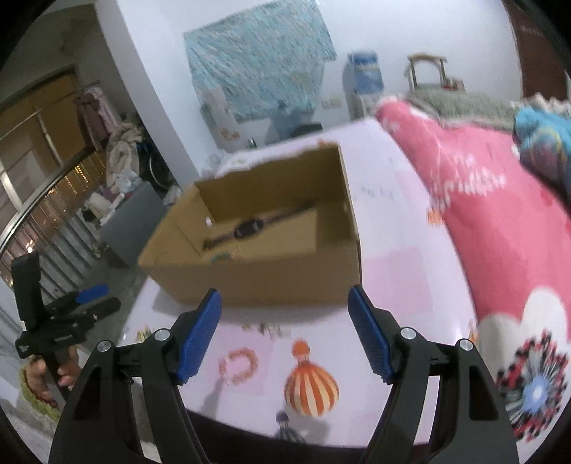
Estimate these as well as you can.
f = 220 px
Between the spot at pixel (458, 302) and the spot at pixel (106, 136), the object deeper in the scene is the spot at pixel (106, 136).
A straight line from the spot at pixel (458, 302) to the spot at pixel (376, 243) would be 0.15 metres long.
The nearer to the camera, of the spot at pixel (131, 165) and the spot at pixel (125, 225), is the spot at pixel (125, 225).
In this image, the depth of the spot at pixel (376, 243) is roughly 0.30 metres.
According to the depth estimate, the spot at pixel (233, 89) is 1.69 metres from the camera.
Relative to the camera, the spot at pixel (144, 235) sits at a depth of 1.43 metres.
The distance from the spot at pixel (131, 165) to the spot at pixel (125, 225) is 0.68 metres.
